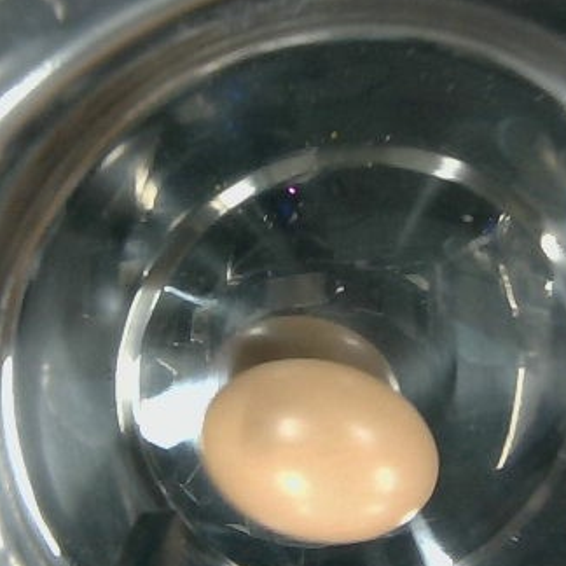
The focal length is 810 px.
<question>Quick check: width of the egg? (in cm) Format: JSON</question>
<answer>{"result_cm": 6.0}</answer>
